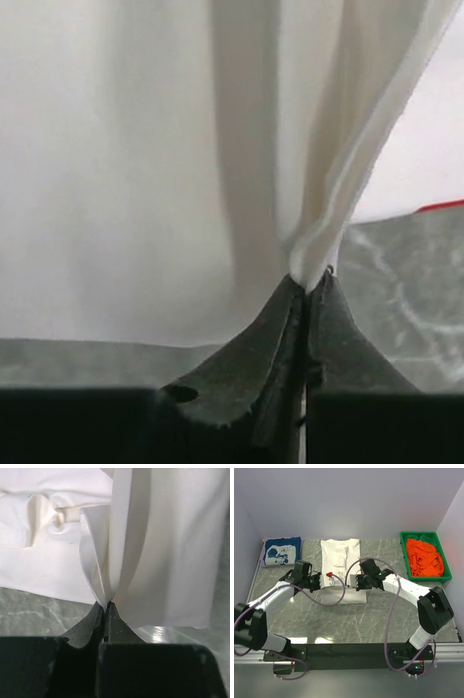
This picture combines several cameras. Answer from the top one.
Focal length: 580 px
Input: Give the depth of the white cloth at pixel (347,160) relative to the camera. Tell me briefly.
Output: The white cloth at pixel (347,160) lies at roughly 151 millimeters from the camera.
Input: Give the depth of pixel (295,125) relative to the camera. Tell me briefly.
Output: Pixel (295,125) lies at roughly 147 millimeters from the camera.
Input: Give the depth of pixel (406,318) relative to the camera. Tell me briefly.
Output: Pixel (406,318) lies at roughly 278 millimeters from the camera.
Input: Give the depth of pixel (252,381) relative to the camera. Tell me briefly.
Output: Pixel (252,381) lies at roughly 83 millimeters from the camera.
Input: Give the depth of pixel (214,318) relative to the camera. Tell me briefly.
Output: Pixel (214,318) lies at roughly 211 millimeters from the camera.
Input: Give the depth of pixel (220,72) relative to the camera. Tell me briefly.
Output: Pixel (220,72) lies at roughly 185 millimeters from the camera.
